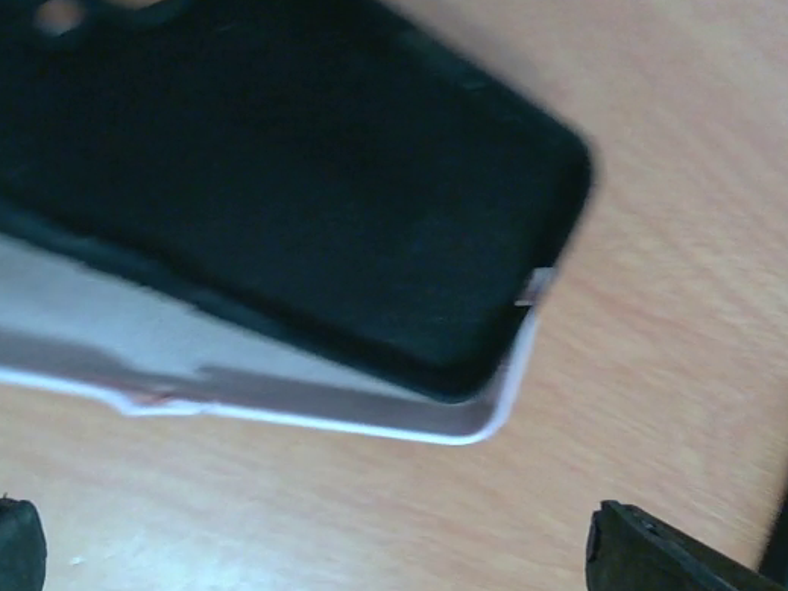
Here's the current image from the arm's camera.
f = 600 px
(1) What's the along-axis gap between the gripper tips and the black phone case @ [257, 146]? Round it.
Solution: ~6 cm
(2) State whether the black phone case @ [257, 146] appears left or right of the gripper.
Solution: Left
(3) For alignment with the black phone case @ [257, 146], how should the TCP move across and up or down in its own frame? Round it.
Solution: 1 cm left, 5 cm up
